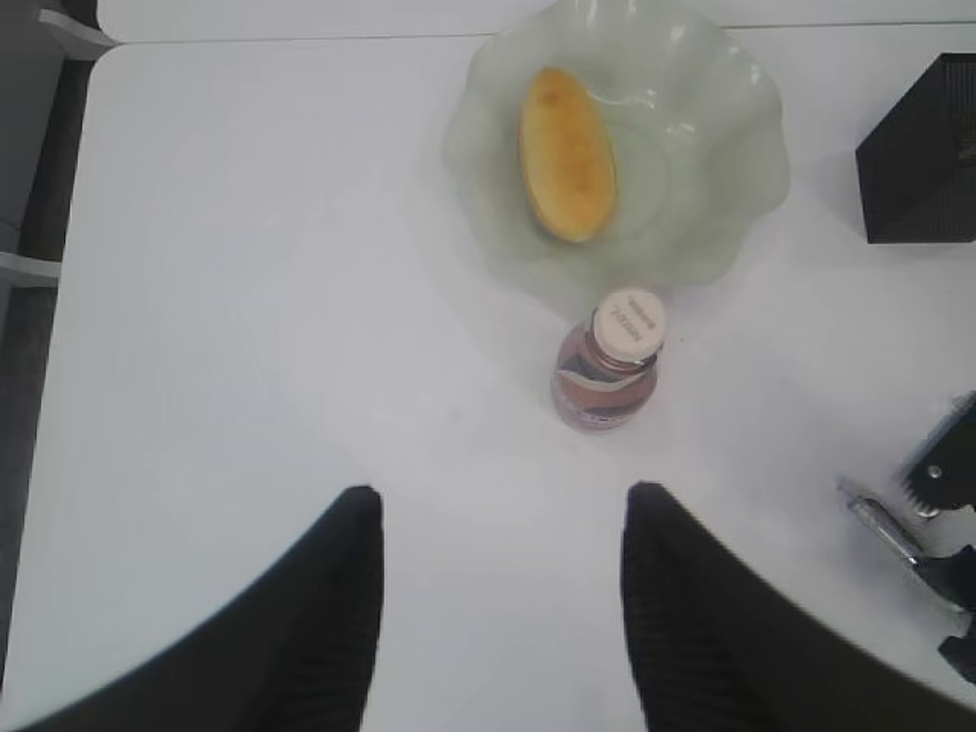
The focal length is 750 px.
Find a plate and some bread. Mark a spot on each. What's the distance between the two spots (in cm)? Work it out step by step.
Plate: at (731, 185), depth ~ 49.6 cm
Bread: at (563, 150), depth ~ 46.6 cm
Difference across the image ~ 11.4 cm
Depth difference = 49.6 - 46.6 = 3.0 cm
Total distance = sqrt(difference across the image**2 + depth difference**2) = sqrt(11.4**2 + 3.0**2) = 11.8 cm
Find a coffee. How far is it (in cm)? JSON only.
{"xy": [610, 363], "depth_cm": 35.2}
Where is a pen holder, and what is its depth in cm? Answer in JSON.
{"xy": [923, 153], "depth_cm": 44.3}
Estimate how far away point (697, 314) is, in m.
0.503
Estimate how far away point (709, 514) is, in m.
0.469
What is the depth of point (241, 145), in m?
0.547
